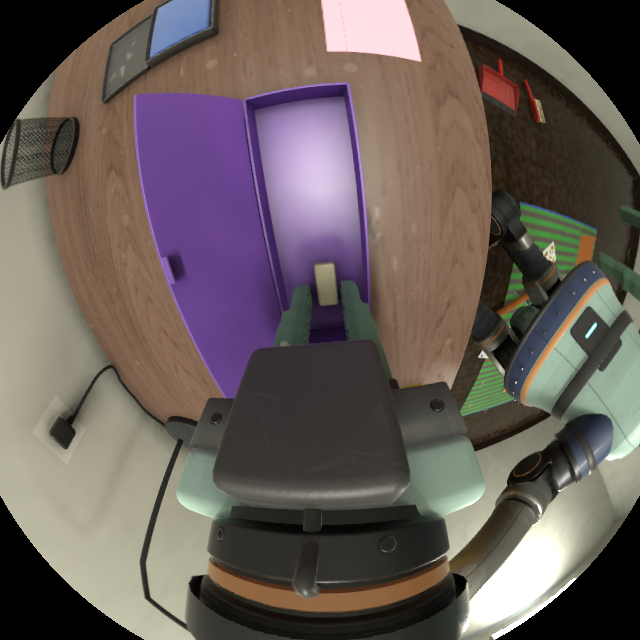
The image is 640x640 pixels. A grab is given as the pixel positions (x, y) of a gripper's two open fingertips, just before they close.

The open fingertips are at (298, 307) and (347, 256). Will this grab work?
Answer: No

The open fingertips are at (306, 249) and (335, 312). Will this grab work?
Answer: Yes

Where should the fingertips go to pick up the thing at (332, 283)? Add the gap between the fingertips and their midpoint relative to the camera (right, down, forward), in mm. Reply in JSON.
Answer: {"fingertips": [[303, 283], [349, 279]], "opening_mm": 38, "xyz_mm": [5, -32, 180]}

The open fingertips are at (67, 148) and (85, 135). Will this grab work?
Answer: Yes

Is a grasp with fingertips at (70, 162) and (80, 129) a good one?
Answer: No

